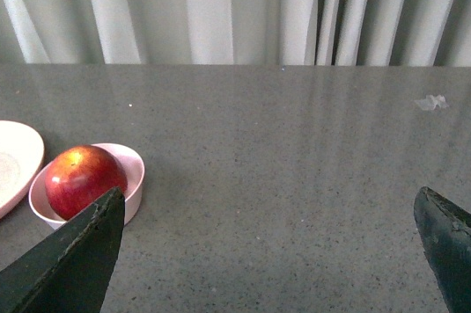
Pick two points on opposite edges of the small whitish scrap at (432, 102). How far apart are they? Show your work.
Physical size ≈ 5.2 cm
Edges: (415, 102), (445, 102)
Size in pixels = 445 - 415 = 30 px
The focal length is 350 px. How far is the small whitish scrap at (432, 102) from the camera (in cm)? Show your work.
Depth = focal length · physical size / size in pixels = 350 · 5.2 / 30 = 60.7 cm
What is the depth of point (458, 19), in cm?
65.7
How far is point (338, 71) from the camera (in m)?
0.699
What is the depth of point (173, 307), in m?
0.305
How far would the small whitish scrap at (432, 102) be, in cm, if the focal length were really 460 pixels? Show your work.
Depth = focal length · physical size / size in pixels = 460 · 5.2 / 30 = 79.7 cm
